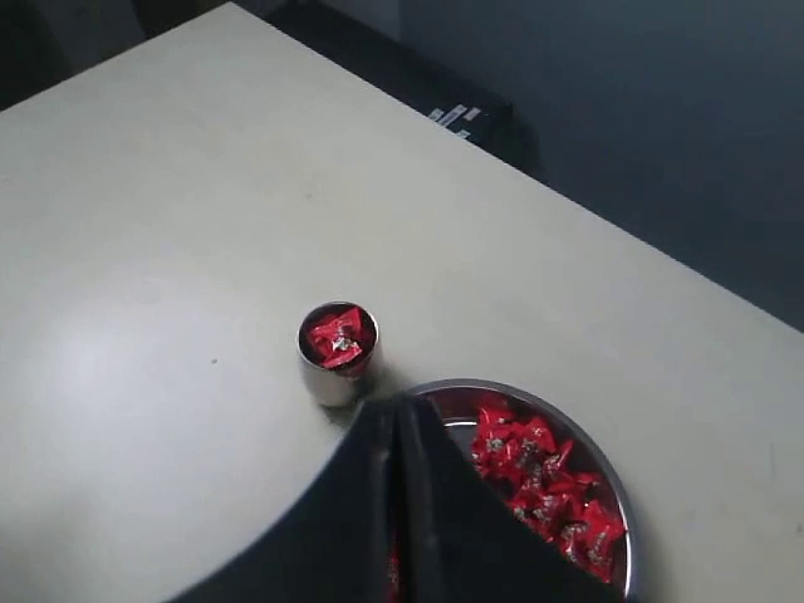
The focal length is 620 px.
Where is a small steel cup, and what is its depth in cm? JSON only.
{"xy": [339, 386], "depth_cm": 49.6}
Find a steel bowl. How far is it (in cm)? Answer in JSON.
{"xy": [454, 396], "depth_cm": 52.6}
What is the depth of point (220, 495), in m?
0.506
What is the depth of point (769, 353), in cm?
58.2
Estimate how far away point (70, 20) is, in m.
1.534
